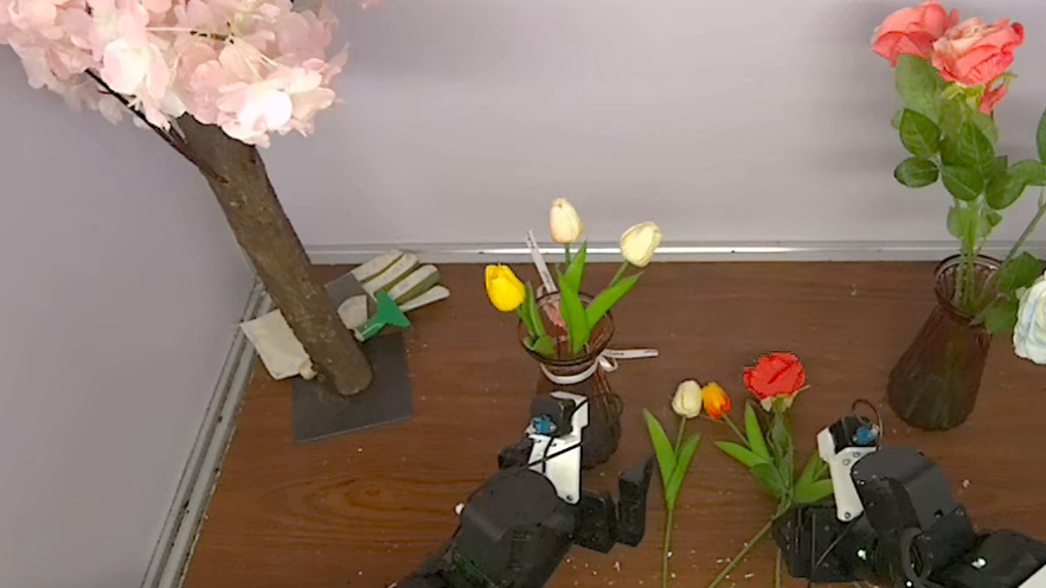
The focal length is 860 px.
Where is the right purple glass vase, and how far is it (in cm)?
(935, 378), 97.8 cm
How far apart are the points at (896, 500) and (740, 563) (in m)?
0.309
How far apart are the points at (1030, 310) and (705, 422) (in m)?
0.430
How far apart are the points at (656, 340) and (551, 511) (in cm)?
51.6
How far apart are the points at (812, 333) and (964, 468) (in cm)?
25.7
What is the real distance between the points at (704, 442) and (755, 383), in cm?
9.4
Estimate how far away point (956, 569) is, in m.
0.634
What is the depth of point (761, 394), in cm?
103.5
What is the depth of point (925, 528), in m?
0.651
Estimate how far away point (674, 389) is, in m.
1.060
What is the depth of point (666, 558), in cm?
93.5
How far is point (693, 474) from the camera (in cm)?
101.0
